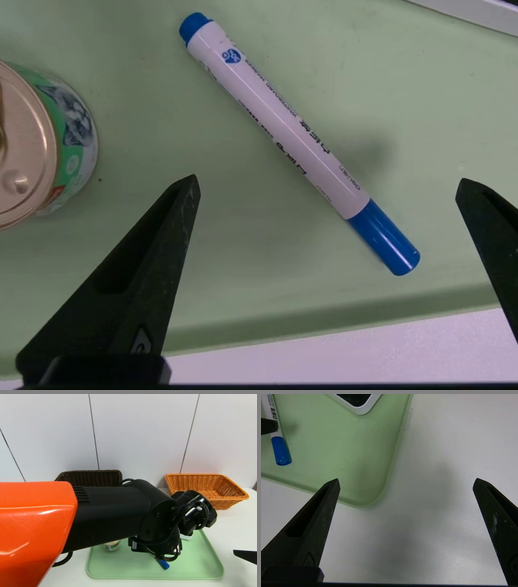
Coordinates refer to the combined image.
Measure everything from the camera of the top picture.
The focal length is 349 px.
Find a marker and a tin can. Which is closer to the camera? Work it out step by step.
Marker: pixel (279, 119), depth ≈ 14.5 cm
Tin can: pixel (4, 141), depth ≈ 12.4 cm
Compare the depths: 12.4 < 14.5
Closer: tin can
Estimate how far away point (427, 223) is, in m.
0.174
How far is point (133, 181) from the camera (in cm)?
16.2
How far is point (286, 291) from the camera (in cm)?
17.6
